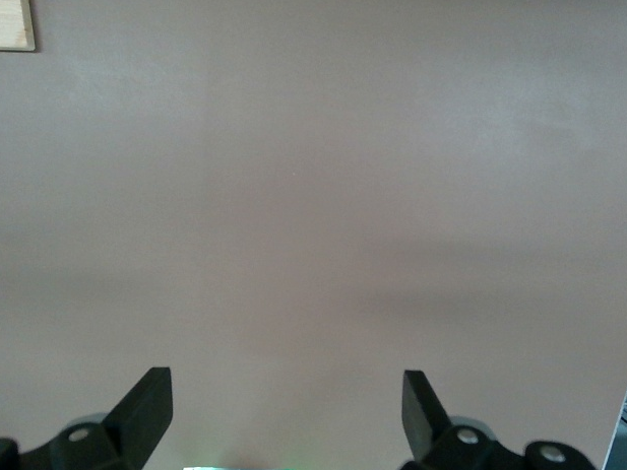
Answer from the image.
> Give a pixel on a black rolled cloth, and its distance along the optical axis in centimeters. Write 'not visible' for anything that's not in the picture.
not visible
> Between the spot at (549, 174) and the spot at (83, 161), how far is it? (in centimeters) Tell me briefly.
The distance from the spot at (83, 161) to the spot at (549, 174) is 68.2 cm.
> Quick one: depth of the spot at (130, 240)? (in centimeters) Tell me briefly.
The z-distance from the camera to the spot at (130, 240) is 58.0 cm.
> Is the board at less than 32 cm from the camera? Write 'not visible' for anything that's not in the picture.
no
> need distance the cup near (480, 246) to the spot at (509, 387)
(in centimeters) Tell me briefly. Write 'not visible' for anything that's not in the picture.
not visible
